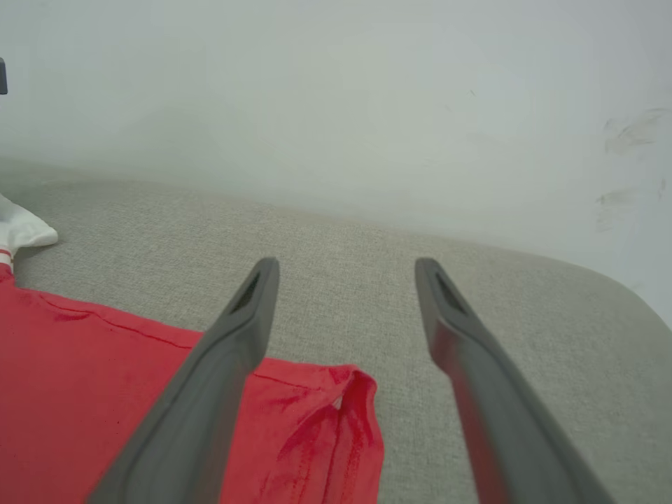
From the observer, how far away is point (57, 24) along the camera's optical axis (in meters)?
0.487

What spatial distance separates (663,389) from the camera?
0.236m

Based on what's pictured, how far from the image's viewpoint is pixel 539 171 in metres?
0.456

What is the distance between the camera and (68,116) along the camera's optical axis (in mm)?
576

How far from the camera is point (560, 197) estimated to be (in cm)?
46.9

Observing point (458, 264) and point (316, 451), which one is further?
point (458, 264)

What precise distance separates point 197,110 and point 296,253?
0.351m

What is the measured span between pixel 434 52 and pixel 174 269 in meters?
0.381

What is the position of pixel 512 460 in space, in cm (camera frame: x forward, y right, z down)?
(5.5, 2.9, 3.4)

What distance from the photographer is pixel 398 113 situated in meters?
0.456

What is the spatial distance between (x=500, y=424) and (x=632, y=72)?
50.0 cm

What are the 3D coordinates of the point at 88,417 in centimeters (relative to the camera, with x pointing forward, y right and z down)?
(17.6, -12.9, 8.6)

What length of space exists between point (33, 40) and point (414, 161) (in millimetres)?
619

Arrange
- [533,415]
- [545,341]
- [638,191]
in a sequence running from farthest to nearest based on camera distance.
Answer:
1. [638,191]
2. [545,341]
3. [533,415]

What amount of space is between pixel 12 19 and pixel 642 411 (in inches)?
35.05

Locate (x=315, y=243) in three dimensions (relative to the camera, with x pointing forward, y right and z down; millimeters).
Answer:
(323, -20, -9)

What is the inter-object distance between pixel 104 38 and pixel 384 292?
551 millimetres

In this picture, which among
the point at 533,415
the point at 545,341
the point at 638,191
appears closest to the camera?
the point at 533,415

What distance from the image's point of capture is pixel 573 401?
0.217m

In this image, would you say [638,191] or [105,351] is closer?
[105,351]

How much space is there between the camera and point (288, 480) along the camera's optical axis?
16.1cm

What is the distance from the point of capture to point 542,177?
18.11 inches

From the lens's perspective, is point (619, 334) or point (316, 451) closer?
point (316, 451)
